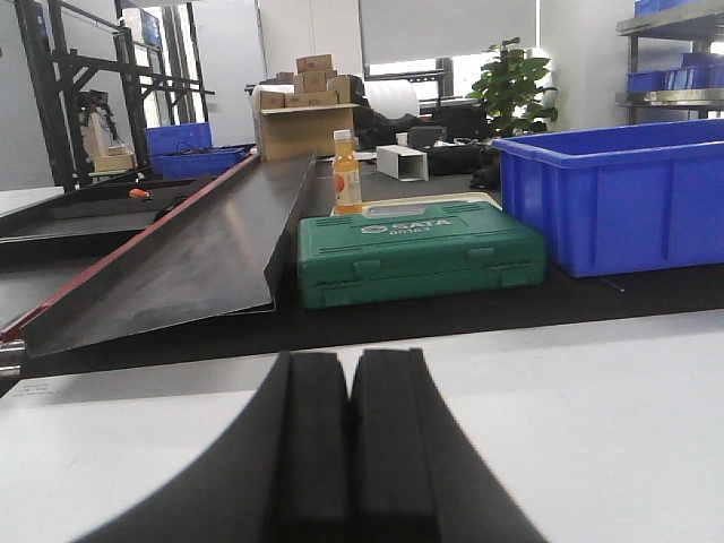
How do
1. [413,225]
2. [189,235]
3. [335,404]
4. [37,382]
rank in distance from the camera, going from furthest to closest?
[189,235]
[413,225]
[37,382]
[335,404]

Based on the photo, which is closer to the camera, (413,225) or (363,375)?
(363,375)

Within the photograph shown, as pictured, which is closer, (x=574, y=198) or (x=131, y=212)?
(x=574, y=198)

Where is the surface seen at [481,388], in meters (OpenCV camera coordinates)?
(0.139, 0.152, 0.595)

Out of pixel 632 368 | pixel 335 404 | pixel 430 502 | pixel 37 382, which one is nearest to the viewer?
pixel 430 502

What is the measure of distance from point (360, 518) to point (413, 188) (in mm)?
1555

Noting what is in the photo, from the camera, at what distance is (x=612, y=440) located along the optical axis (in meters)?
0.493

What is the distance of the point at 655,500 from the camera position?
0.419 m

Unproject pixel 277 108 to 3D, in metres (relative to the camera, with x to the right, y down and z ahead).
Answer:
(-0.343, -0.649, 2.641)

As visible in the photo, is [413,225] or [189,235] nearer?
[413,225]

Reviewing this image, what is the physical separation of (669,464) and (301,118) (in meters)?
2.335

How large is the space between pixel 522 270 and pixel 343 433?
0.706 m

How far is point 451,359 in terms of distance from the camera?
0.665m

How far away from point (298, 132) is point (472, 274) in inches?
78.36

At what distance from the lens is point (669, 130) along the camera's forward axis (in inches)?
41.11

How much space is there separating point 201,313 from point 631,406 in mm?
466

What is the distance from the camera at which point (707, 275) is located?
0.767 m

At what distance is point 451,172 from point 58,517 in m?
1.524

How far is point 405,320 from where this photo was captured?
0.741 m

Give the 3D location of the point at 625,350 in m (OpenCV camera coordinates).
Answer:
(0.316, 0.121, 0.649)

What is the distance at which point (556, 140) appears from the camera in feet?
3.410

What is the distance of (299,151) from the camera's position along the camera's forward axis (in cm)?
263.9

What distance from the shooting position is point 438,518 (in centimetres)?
7.0
